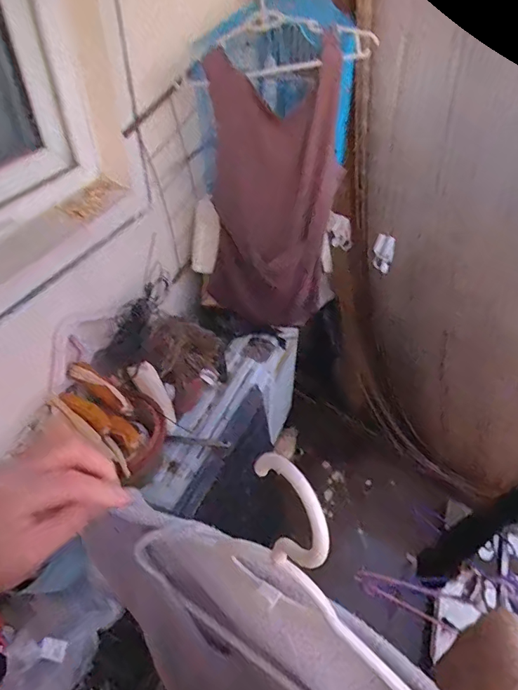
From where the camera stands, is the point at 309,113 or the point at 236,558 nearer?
the point at 236,558

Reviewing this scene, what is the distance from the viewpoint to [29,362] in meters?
0.842

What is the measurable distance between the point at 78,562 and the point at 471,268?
1170mm

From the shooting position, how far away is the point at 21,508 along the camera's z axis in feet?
0.921

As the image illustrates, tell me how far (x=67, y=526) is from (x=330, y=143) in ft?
2.829

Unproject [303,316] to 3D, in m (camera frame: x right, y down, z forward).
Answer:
(0.120, -0.077, 1.206)

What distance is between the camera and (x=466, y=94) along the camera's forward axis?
106.1 cm

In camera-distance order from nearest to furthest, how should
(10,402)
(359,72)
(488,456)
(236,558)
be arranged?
1. (236,558)
2. (10,402)
3. (359,72)
4. (488,456)

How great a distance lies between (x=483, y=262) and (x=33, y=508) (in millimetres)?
1233

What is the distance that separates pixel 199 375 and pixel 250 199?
0.454 m

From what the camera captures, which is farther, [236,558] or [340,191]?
[340,191]

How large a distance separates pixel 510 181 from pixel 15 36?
108.7cm

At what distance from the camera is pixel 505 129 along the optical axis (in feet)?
3.504

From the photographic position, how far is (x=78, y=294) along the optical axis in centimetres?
89.6

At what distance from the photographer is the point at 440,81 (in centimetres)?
106.1

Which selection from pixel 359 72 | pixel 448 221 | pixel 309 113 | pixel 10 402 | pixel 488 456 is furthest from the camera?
pixel 488 456

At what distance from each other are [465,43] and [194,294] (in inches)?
34.58

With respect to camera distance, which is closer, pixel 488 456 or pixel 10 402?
pixel 10 402

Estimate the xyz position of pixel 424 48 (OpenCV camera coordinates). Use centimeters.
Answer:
(38.2, -68.4, 103.1)

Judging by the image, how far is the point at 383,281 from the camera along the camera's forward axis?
4.326ft

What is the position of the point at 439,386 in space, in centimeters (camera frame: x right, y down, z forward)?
(56.3, 13.1, 140.1)

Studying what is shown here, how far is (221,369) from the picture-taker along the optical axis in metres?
1.145

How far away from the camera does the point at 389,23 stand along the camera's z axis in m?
1.012
